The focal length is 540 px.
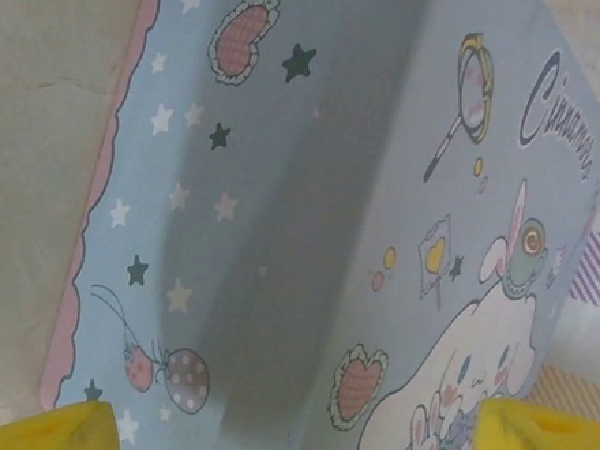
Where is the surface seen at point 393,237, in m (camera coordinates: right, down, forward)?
(0.015, 0.002, 0.085)

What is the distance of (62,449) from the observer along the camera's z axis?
0.238ft

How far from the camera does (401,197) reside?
3.28 inches

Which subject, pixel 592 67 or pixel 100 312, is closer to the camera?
pixel 100 312

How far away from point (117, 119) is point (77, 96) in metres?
0.010

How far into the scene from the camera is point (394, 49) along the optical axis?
0.077 metres

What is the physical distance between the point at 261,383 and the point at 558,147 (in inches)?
4.04

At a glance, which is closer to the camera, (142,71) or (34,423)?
(34,423)

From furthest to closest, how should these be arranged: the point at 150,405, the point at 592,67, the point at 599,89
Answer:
the point at 599,89 > the point at 592,67 > the point at 150,405

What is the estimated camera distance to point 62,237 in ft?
0.403

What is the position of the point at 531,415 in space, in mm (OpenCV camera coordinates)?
(35, 29, 81)

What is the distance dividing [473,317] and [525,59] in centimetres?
6.0

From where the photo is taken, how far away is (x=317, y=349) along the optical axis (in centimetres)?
8.0

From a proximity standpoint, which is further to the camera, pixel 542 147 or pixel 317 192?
pixel 542 147

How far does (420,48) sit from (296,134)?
0.024 m

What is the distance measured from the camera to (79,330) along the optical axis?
0.121 meters

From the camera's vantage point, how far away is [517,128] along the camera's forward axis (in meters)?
0.112

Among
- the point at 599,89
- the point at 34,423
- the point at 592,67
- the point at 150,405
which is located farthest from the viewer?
the point at 599,89

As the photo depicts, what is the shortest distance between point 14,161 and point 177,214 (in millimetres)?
38

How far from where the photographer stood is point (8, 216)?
112 mm

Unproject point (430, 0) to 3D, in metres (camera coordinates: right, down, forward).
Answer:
(0.018, -0.031, 0.075)

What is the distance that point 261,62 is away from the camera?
0.311 feet

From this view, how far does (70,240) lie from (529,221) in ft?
0.377
